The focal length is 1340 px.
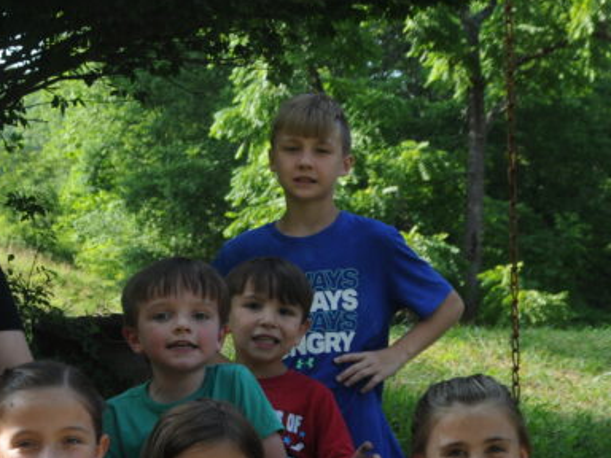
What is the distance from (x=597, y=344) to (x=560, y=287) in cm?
1295

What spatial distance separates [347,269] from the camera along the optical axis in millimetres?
4039

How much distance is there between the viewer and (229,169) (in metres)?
24.9

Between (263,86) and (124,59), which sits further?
(263,86)

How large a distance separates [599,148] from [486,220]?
17.0ft

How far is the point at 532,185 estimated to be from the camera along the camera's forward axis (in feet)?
89.6

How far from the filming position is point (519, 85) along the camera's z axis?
60.2ft

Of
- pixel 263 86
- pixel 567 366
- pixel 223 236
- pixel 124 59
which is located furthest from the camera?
pixel 223 236

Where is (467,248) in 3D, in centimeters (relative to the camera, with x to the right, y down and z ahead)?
(232, 29, 2001)

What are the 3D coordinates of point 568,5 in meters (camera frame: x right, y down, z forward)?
(3.31, -2.84, 17.70)

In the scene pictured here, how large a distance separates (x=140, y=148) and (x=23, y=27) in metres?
19.5

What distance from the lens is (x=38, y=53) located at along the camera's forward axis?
691cm

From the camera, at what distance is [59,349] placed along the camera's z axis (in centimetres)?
733

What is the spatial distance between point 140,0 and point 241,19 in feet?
2.46

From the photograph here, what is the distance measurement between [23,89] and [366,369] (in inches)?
147

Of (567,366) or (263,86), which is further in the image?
(263,86)

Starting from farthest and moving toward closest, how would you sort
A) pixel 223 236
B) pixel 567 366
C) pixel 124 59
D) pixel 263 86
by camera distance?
pixel 223 236 > pixel 263 86 > pixel 567 366 > pixel 124 59

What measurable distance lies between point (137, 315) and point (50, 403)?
638 mm

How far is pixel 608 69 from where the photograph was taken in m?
22.3

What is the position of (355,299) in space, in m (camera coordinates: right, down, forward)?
(0.14, 0.21, 4.03)

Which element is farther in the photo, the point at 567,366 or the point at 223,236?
the point at 223,236

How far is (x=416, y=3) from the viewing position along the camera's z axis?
26.6ft

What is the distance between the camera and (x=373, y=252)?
409 centimetres
